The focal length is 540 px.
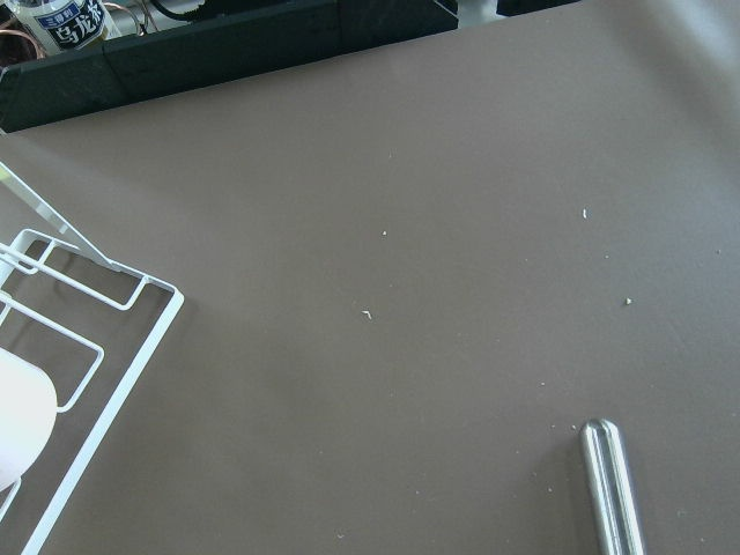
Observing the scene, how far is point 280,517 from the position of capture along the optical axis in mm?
318

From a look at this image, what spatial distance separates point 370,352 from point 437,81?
23.9 centimetres

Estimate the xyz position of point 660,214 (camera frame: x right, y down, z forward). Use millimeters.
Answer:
(211, -48, 392)

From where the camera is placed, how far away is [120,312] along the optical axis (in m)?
0.371

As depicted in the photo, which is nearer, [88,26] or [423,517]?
[423,517]

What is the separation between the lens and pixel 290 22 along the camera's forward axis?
42.5 centimetres

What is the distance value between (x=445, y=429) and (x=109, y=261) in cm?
25.4

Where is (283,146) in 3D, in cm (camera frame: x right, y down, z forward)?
(-6.9, -10.6, 42.6)

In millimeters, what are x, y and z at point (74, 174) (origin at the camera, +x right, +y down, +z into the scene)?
(-232, -83, 420)

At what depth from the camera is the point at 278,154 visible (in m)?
0.423

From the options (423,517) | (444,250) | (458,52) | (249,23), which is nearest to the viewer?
(423,517)

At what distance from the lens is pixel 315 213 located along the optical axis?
400 millimetres

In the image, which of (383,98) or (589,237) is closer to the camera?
(589,237)

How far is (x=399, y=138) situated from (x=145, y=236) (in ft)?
0.680

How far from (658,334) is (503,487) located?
14.6cm

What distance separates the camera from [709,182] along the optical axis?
0.402 metres

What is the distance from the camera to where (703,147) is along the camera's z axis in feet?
1.359

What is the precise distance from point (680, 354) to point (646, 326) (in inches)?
1.04

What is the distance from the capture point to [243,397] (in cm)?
34.7

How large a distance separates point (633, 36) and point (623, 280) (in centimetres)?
23.5

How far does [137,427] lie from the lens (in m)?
0.341

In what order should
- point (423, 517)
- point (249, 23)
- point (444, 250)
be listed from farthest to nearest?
point (249, 23), point (444, 250), point (423, 517)

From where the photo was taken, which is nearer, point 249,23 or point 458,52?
point 249,23
